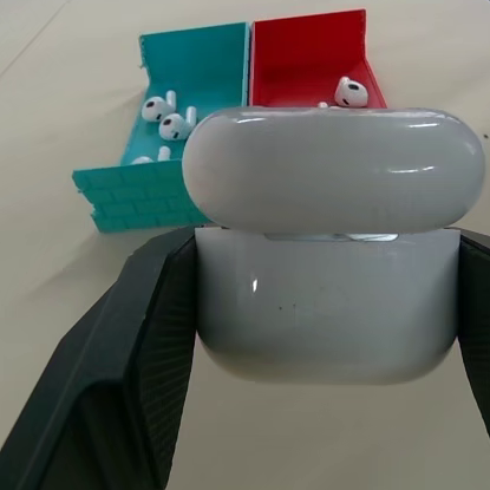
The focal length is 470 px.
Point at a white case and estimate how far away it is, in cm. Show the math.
Position in the image: (331, 248)
Edges: (198, 305), (455, 307)
Size in pixels = √((455 − 198)² + (307 − 305)²) = 257 px
Physical size ≈ 4.7 cm
Distance from the camera = focal length × physical size ÷ size in pixels = 470 × 4.7 ÷ 257 = 8.6 cm
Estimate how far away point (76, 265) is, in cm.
21.9
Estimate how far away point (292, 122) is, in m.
0.080
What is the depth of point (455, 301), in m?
0.085
